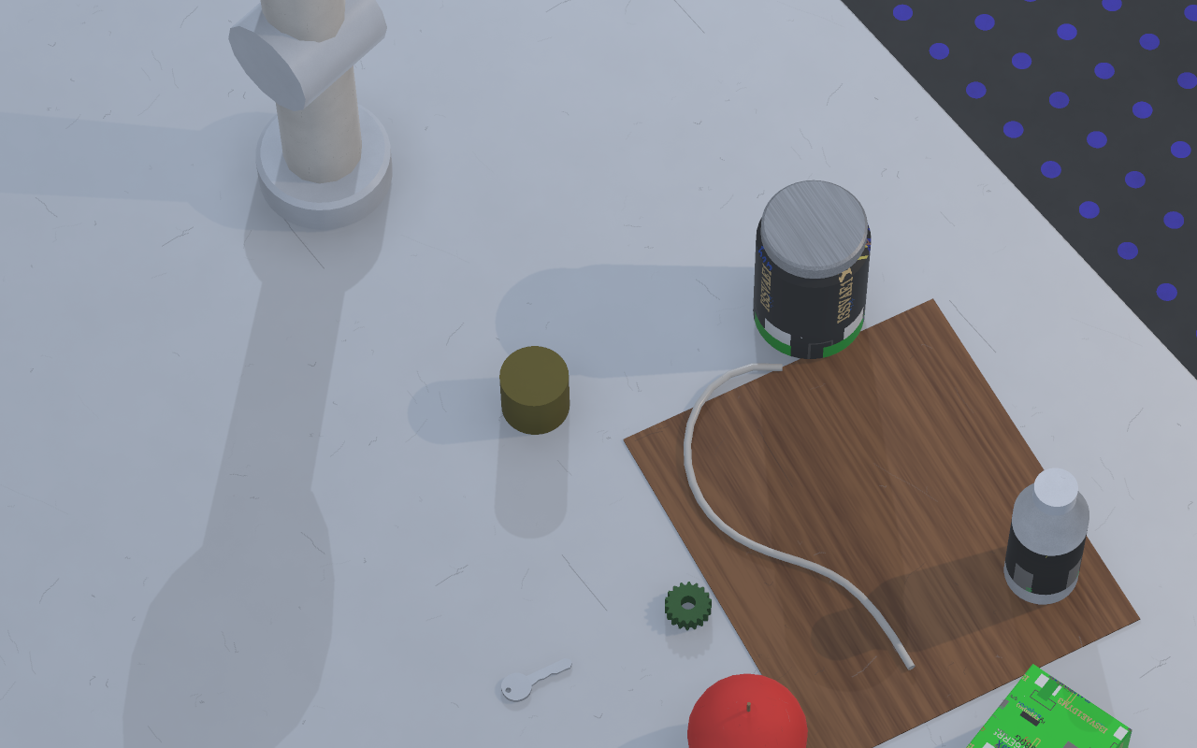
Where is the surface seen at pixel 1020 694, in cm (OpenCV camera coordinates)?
(28.5, 21.7, 280.3)

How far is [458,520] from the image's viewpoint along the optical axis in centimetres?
294.9

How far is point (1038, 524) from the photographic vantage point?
9.276 ft

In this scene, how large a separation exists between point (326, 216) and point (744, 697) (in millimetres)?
516

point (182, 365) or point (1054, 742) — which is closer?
point (1054, 742)

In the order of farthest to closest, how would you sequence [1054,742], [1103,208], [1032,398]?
[1103,208]
[1032,398]
[1054,742]

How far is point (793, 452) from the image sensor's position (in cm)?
297.2

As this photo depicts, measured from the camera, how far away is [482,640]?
2902 millimetres

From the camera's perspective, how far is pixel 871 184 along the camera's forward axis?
3086 mm

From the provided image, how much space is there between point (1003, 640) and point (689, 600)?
22.1 centimetres

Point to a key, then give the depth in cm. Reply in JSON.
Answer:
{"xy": [526, 683], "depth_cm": 288.1}

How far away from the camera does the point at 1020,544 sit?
112.29 inches

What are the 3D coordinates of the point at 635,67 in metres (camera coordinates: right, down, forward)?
(0.028, -0.232, 3.141)

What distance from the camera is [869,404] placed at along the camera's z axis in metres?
2.991

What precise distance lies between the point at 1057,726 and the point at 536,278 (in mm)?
536

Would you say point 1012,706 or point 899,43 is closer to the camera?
point 1012,706

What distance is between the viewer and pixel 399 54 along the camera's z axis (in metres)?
3.149

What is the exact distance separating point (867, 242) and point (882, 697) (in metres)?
0.322
